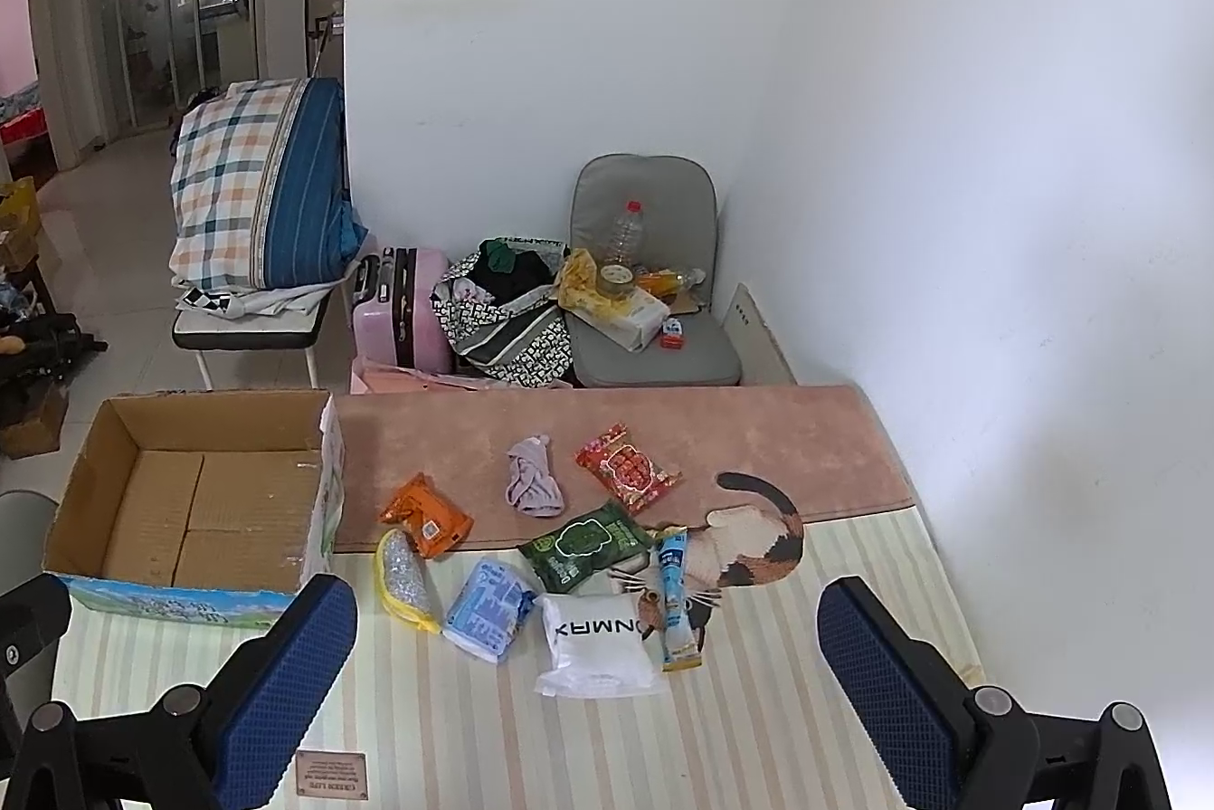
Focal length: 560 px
With the gripper at the image centre, which of its sides is more likely to bump the empty cardboard box seen at 203,491, right or left?
Left.

In this frame rotated by 180 degrees, is the blue-white pack seen at 489,606 to the left or right of the thin blue tube?
Right.

Which half of the picture (left or right) would you mask so that the yellow-rimmed pouch disappears?
Left.

If the red packet seen at 628,472 is towed to the left on screen, is it being pulled toward the yellow-rimmed pouch?
Yes.

Name the side of the orange packet seen at 427,515 where the red packet seen at 628,472 is, left or right.
Right.

